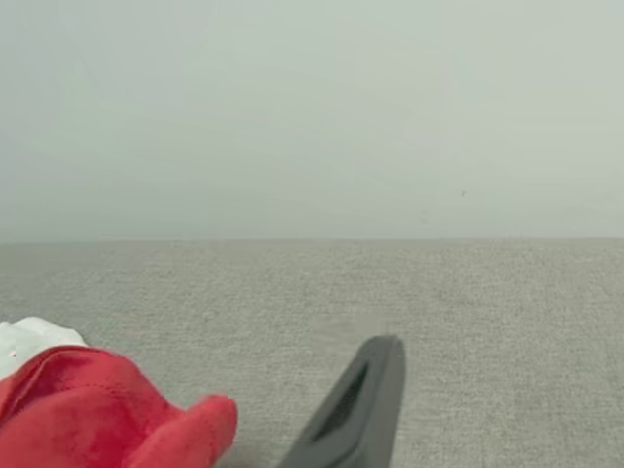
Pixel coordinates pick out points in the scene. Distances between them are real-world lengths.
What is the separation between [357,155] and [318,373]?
1.059 ft

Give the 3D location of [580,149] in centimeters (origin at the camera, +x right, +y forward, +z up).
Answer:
(23.8, 56.4, 8.2)

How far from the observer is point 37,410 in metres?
0.246

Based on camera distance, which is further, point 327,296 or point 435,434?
point 327,296

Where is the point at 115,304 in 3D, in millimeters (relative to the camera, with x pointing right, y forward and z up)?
(-108, 422, -42)

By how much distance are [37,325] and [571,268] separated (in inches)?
11.94

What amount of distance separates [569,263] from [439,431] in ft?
0.601

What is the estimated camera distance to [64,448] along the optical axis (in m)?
0.237

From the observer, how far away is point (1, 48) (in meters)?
0.649

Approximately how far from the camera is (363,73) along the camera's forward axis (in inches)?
22.99

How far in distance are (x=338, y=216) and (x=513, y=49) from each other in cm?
22.3

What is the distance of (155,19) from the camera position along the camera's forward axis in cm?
60.7

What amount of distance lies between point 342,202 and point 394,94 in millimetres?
113

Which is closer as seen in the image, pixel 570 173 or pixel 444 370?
pixel 444 370

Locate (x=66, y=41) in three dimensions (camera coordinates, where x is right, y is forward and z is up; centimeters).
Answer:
(-19.0, 63.3, 15.4)

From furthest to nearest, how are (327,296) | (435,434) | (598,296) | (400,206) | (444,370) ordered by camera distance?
(400,206) > (327,296) > (598,296) > (444,370) > (435,434)

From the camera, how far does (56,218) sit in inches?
28.07

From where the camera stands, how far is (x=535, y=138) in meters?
0.571

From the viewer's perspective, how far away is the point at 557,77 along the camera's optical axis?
54.4cm

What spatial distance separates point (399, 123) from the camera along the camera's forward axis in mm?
594

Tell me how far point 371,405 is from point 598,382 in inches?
9.40

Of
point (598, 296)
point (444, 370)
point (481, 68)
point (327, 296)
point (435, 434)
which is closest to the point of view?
point (435, 434)

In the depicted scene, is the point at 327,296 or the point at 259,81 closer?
the point at 327,296
